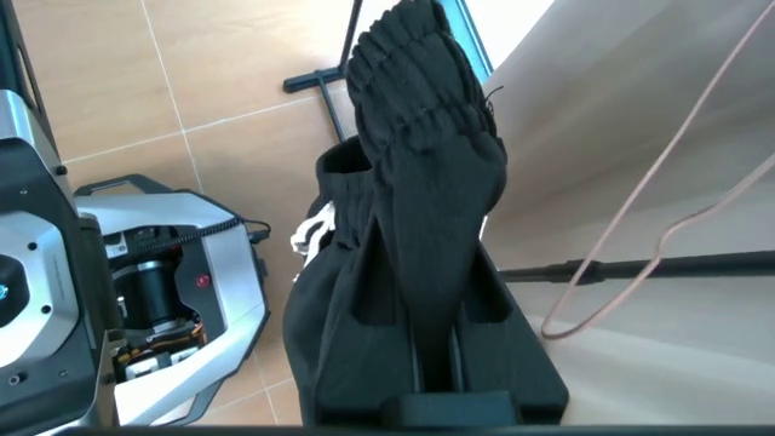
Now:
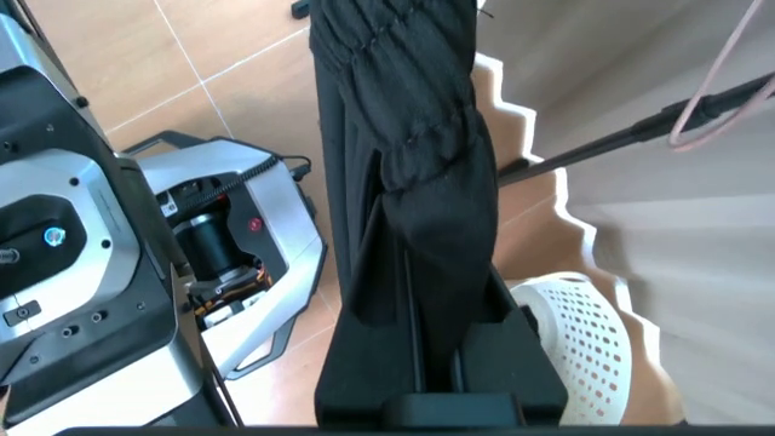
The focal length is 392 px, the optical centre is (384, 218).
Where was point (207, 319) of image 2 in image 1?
[129, 368]
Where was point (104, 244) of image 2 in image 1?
[44, 309]
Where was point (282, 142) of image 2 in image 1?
[249, 203]
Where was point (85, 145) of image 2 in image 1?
[52, 211]
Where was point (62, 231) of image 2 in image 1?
[5, 289]
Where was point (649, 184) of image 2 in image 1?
[573, 305]
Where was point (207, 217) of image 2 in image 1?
[156, 264]
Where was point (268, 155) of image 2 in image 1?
[230, 216]
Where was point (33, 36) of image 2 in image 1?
[32, 109]
